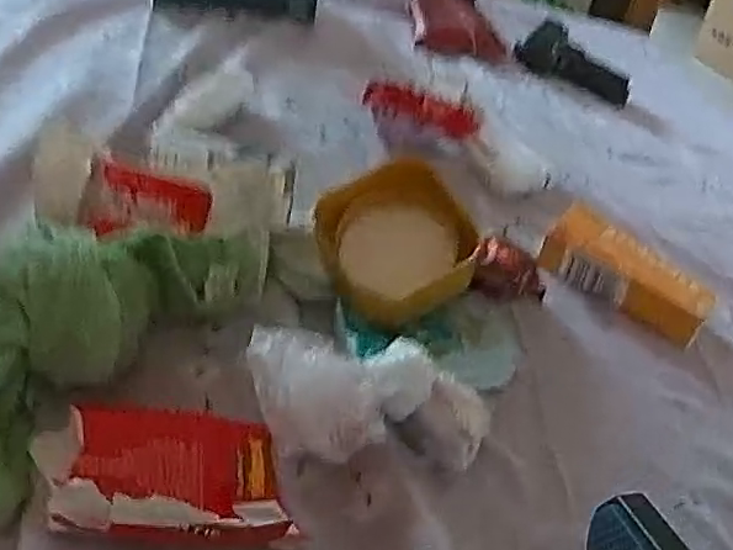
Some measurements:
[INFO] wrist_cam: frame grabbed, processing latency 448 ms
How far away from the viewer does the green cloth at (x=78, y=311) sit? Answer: 273mm
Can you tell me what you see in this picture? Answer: A blurry view shows a pale sheet strewn with packets, torn packaging, crumpled white plastic, a bunched green cloth-like item, an orange box and a yellow container.
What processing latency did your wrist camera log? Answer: 448 ms
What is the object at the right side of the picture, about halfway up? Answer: It is an orange box with a barcode on one side.
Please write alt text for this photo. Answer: Assorted packaging and a yellow container scattered on a pale, wrinkled sheet.
